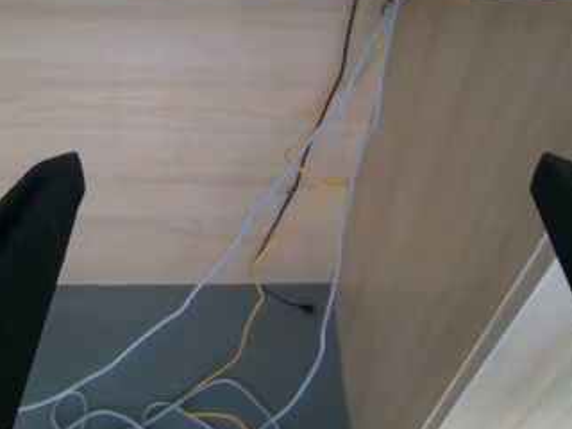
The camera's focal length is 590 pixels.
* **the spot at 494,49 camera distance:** 521 millimeters
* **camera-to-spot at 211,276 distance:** 1196 millimeters
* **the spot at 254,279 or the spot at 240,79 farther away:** the spot at 254,279
